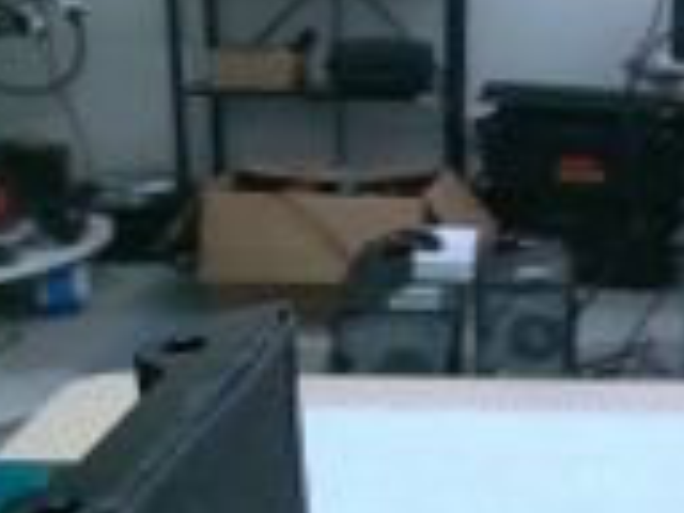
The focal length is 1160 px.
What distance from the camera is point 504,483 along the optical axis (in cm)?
42.1

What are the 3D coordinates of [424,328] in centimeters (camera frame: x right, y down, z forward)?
(11.4, 9.6, 154.4)

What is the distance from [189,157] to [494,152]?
3.027 ft

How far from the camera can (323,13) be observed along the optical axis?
343.6cm

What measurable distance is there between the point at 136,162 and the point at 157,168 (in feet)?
0.206

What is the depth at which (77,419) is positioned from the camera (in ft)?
1.705

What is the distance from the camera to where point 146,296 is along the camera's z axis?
2.924 m

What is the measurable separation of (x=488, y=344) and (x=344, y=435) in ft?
4.223

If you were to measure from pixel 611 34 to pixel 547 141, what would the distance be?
1.532 ft

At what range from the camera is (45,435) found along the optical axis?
0.505 m

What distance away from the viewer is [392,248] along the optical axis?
185.9cm

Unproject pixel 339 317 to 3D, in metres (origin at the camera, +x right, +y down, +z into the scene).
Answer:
(0.004, 0.086, 1.626)

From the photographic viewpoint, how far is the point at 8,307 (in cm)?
284.9

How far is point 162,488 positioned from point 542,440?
15.62 inches

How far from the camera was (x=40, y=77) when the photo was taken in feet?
10.933

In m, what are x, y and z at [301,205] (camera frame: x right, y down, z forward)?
(-0.071, -0.104, 2.530)

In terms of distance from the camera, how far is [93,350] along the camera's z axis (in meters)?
2.550
